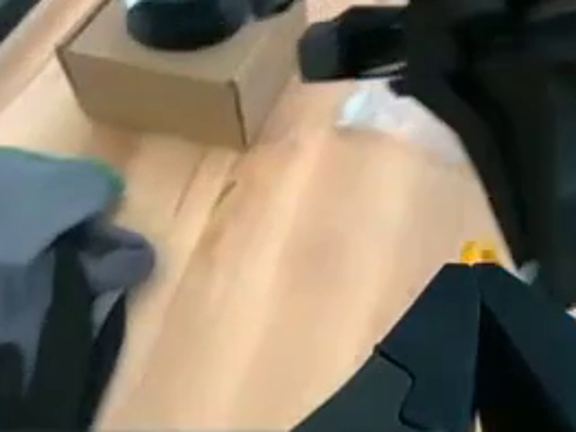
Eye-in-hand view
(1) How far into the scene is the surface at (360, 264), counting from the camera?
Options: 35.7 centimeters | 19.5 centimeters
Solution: 35.7 centimeters
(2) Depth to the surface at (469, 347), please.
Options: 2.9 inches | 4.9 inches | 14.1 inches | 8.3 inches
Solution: 2.9 inches
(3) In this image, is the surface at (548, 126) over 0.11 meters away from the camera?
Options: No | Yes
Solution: Yes
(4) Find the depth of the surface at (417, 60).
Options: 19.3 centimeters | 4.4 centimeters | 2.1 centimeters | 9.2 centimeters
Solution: 19.3 centimeters
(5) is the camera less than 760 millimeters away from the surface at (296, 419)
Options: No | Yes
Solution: Yes
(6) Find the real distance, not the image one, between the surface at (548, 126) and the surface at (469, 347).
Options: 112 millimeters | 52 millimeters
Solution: 112 millimeters
